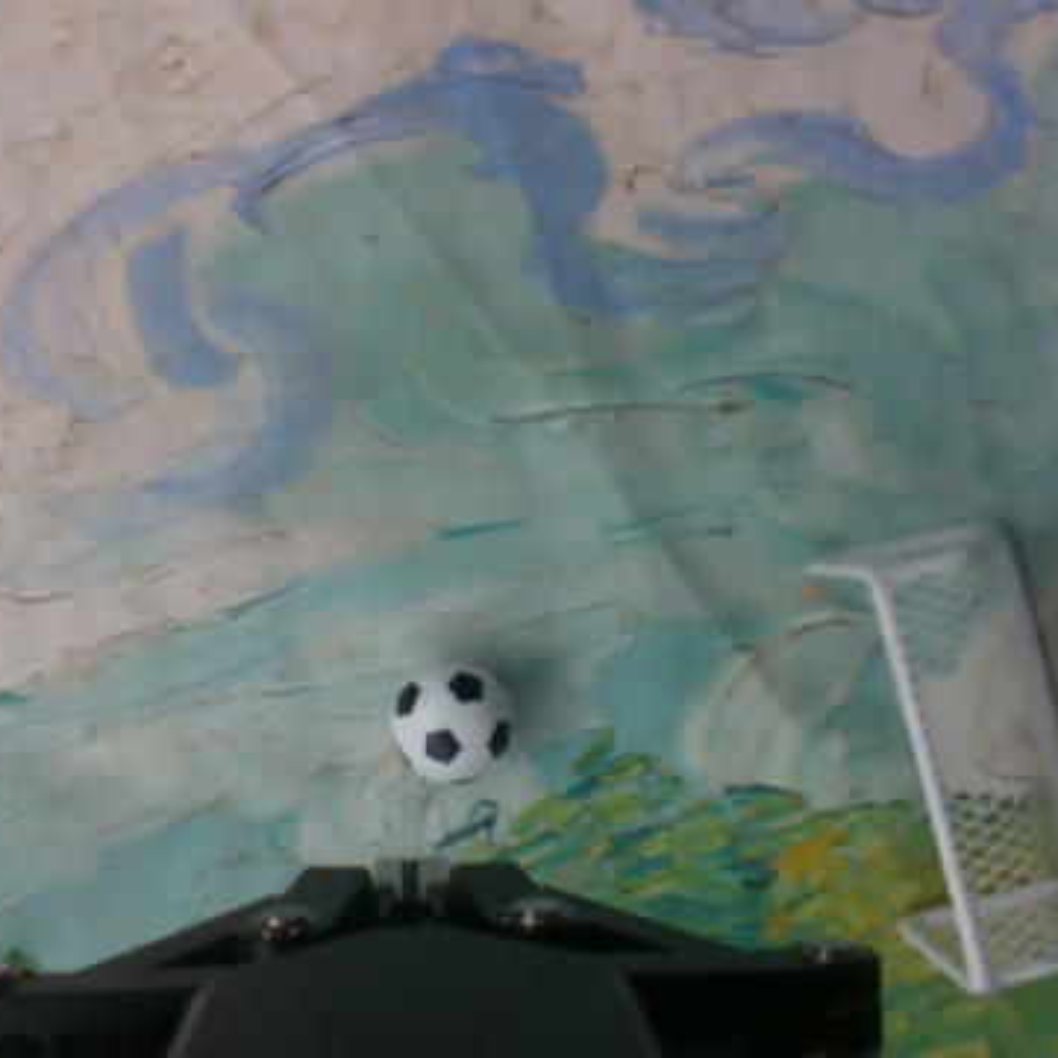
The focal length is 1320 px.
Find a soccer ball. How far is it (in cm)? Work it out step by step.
Pixel: (448, 706)
Opposite edges: (399, 742), (508, 706)
Span in the image = sqrt((508 - 399)**2 + (742 - 706)**2) = 115 px
Real span ~ 3.1 cm
Depth = focal length * real span / span in the image = 1320 * 3.1 / 115 = 35.6 cm
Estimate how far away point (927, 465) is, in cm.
39.2
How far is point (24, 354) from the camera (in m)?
0.395
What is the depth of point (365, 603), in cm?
39.3
